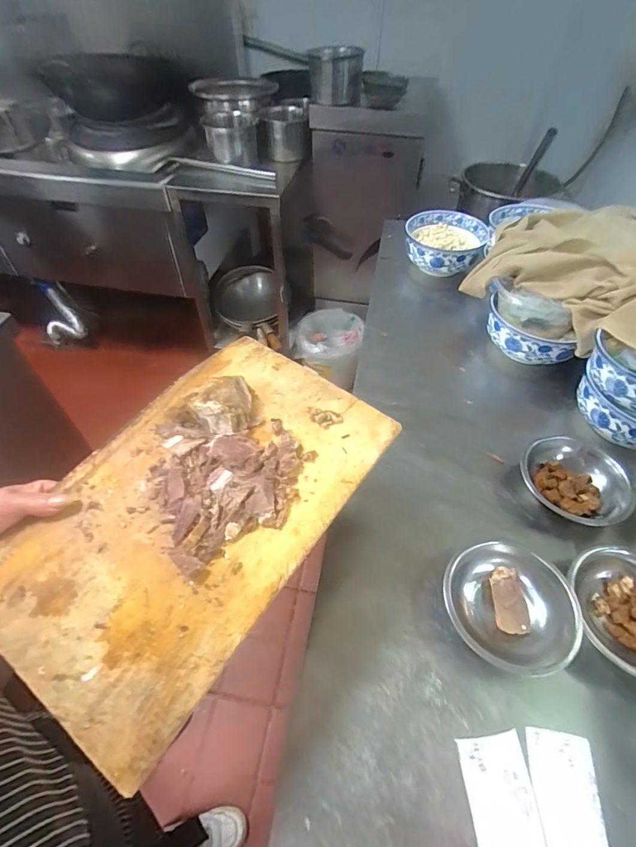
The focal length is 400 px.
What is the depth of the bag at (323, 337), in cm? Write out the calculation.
Endpoints: (292, 334), (363, 334)
Physical size ≈ 27.9 cm
Size in pixels = 363 - 292 = 71 px
Depth = focal length * physical size / size in pixels = 400 * 27.9 / 71 = 157.2 cm
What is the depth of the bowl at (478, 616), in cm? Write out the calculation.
Endpoints: (445, 608), (580, 608)
Physical size ≈ 14.3 cm
Size in pixels = 580 - 445 = 135 px
Depth = focal length * physical size / size in pixels = 400 * 14.3 / 135 = 42.4 cm
